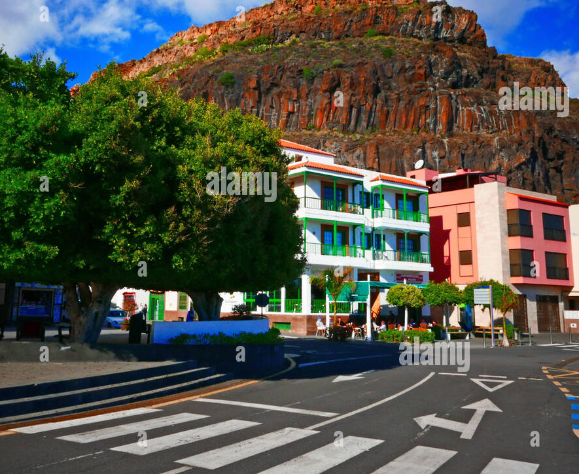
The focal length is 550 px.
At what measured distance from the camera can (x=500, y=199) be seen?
49757 mm

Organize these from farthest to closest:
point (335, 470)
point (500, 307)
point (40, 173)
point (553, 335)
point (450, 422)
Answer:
1. point (553, 335)
2. point (500, 307)
3. point (40, 173)
4. point (450, 422)
5. point (335, 470)

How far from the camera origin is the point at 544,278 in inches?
2014

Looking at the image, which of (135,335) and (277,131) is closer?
(135,335)

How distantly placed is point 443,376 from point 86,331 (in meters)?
10.8

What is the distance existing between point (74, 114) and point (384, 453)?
10.9 metres

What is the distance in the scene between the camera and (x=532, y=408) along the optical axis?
1183 centimetres

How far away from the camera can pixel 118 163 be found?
13162mm

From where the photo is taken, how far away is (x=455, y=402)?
12.3m

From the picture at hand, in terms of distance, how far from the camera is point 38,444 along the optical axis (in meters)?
7.23

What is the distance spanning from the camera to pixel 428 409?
442 inches

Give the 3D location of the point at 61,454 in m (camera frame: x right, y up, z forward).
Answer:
(-2.89, -2.75, 6.82)

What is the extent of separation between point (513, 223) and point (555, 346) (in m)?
17.1

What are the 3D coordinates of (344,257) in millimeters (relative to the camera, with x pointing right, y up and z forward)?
(4051, -1491, 41615)

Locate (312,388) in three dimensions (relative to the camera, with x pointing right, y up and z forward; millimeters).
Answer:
(542, -3732, 13771)

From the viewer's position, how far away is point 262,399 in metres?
11.8

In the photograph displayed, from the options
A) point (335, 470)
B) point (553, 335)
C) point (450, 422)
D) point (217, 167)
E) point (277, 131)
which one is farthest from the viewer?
point (553, 335)

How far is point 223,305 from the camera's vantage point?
141 ft

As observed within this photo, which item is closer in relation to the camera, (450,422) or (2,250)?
(450,422)

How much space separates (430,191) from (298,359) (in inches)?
1460

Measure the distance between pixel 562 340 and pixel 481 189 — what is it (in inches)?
582

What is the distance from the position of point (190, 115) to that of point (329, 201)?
78.0ft

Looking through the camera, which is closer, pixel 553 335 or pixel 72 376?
pixel 72 376
